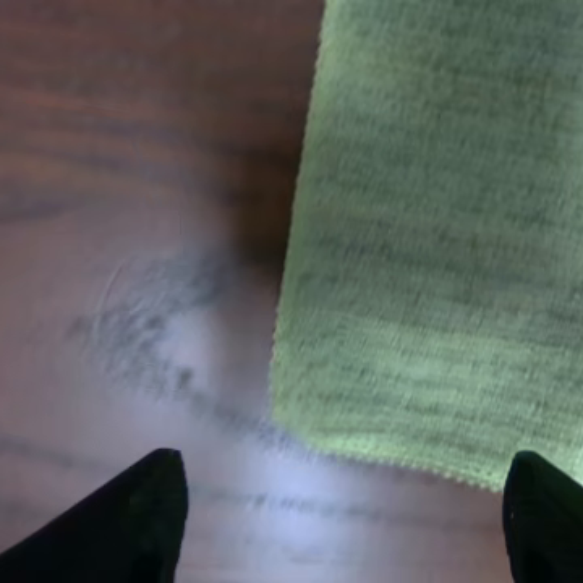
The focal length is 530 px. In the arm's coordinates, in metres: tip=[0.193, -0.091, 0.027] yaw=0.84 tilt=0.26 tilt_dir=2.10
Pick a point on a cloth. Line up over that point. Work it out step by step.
Cloth: pixel (569, 277)
Going straight down, the gripper lands at: (324, 391)
Gap right in the image ≈ 0.062 m
Gap up in the image ≈ 0.030 m
Image right, in the arm's axes = (cos(yaw), sin(yaw)) = (cos(0.84), sin(0.84)) = (0.667, 0.745)
Image up, in the arm's axes = (-sin(yaw), cos(yaw)) = (-0.745, 0.667)
Move = gap right · image right + gap up · image up = 0.062 · (0.667, 0.745) + 0.030 · (-0.745, 0.667) = (0.019, 0.066) m
New position = tip + move = (0.193, -0.091) + (0.019, 0.066) = (0.212, -0.025) m
Distance to move = √(0.019² + 0.066²) = 0.069 m
Lined up before moving (within 0.02 m)? 0.069 ≥ 0.02, so no
